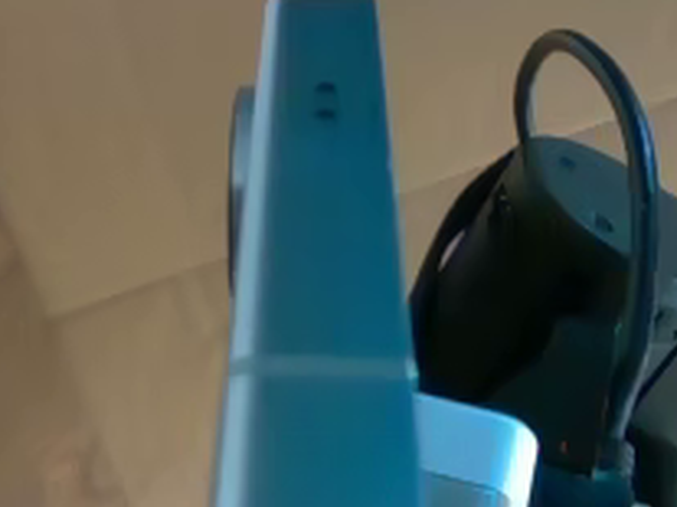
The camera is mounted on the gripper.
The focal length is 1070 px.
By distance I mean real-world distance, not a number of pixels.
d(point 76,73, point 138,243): 6.8 in
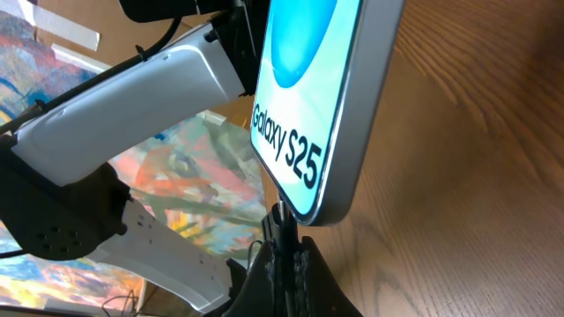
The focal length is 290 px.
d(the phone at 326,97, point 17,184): 10.9 in
